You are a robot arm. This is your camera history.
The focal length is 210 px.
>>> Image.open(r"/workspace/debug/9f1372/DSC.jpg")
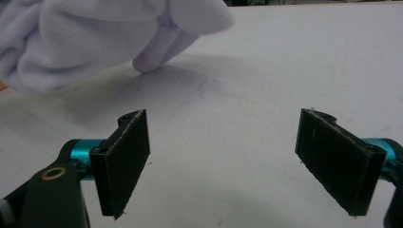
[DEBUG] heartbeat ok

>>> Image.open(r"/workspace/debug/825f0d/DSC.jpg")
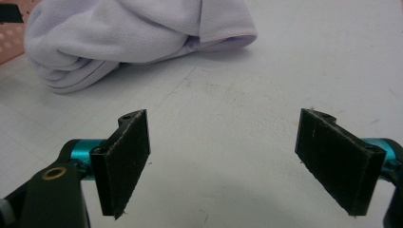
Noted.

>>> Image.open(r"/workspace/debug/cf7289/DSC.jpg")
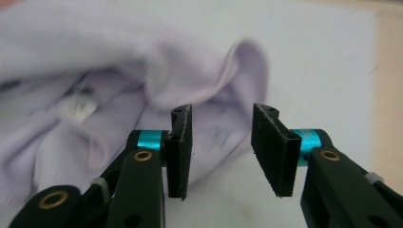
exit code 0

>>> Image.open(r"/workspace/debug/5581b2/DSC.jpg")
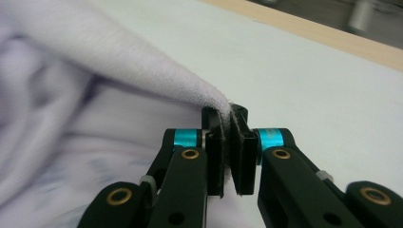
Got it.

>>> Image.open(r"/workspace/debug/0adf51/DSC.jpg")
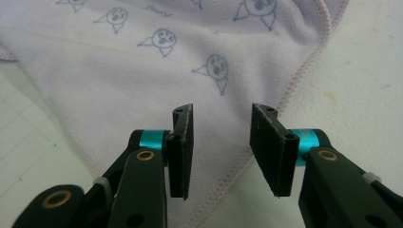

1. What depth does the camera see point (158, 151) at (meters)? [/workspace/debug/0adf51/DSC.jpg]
0.07 meters
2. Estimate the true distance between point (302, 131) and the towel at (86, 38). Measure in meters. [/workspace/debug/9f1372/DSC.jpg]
0.19 meters
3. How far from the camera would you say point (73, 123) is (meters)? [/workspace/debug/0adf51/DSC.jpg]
0.13 meters
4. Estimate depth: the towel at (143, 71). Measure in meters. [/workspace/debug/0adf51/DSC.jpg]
0.13 meters
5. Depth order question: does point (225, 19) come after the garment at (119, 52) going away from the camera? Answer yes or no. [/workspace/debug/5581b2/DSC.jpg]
yes
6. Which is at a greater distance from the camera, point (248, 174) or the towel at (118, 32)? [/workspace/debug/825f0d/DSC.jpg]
the towel at (118, 32)
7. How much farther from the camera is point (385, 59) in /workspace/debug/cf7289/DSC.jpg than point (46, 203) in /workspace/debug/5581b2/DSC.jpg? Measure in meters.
0.09 meters
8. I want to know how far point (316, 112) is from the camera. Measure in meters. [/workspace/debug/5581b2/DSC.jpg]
0.19 meters
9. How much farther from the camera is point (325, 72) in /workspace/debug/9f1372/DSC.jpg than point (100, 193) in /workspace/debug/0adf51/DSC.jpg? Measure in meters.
0.16 meters
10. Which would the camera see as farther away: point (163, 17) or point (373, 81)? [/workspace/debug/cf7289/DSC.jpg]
point (163, 17)
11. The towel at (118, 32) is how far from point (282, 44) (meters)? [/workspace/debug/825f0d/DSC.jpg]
0.19 meters
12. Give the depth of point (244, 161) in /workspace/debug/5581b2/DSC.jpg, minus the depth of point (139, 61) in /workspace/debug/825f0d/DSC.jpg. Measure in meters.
-0.15 meters
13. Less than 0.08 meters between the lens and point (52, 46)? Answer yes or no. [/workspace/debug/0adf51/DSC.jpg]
no
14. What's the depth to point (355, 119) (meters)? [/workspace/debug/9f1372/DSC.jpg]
0.17 meters
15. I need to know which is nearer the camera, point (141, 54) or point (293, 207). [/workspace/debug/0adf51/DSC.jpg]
point (293, 207)
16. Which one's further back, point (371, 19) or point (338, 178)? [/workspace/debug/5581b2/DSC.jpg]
point (371, 19)
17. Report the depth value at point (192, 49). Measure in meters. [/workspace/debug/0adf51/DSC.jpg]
0.14 meters
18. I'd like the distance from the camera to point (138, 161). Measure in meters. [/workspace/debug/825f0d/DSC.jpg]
0.09 meters
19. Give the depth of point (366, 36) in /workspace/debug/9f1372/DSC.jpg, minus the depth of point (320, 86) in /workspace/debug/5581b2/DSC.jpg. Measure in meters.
0.06 meters
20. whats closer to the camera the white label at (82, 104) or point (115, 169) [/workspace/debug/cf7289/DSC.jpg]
point (115, 169)
